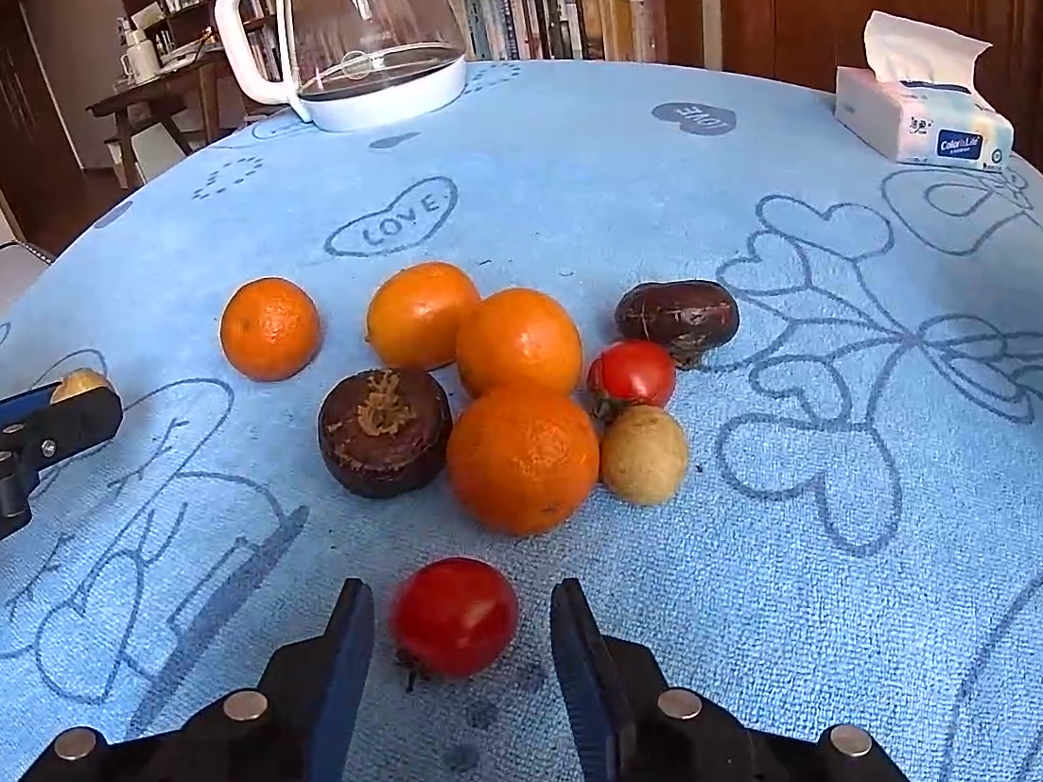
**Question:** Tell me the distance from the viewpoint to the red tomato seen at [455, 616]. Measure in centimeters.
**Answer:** 12.1 cm

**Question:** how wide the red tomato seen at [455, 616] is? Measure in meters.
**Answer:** 0.030 m

